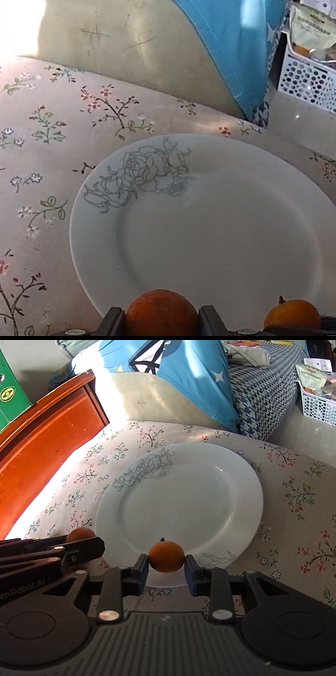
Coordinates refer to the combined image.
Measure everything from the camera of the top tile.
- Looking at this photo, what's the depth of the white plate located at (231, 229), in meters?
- The white plate located at (231, 229) sits about 0.26 m away.
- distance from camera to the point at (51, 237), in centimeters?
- 24 cm or so.
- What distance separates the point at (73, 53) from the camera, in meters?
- Roughly 0.38 m from the viewpoint.
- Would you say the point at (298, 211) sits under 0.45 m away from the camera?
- Yes.
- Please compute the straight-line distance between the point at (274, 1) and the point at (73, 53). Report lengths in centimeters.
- About 21 cm apart.
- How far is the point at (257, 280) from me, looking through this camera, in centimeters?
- Roughly 24 cm from the viewpoint.
